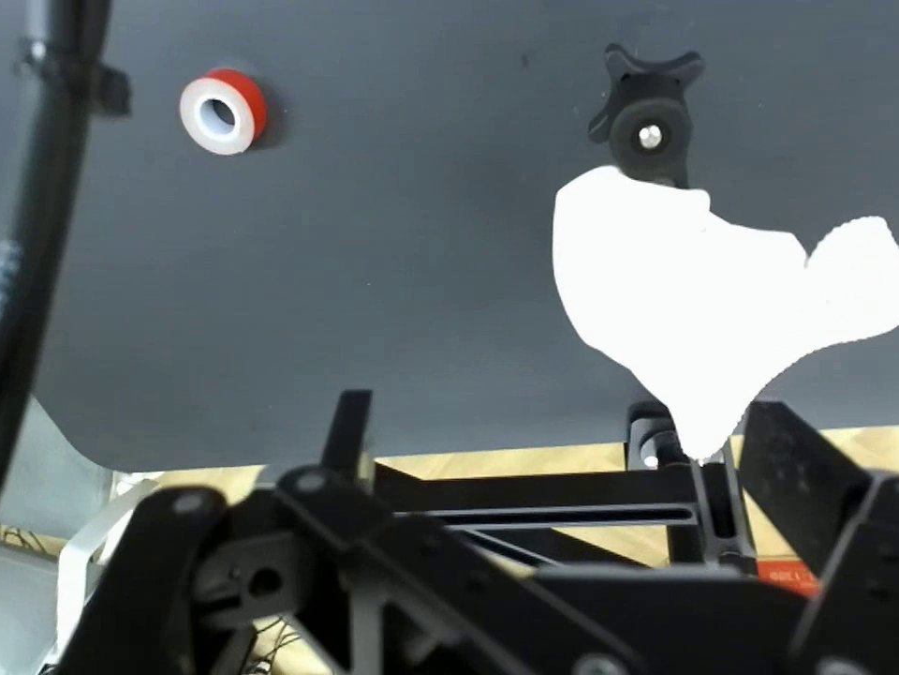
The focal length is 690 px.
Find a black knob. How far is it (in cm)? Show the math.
Pixel: (642, 120)
Edge pixels: (635, 178), (650, 62)
Span in pixels = sqrt((650 - 635)^2 + (178 - 62)^2) = 117 px
True span ≈ 4.0 cm
Depth = focal length * true span / span in pixels = 690 * 4.0 / 117 = 23.6 cm
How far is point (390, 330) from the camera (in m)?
0.579
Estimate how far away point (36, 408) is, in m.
1.244
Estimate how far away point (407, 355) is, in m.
0.592
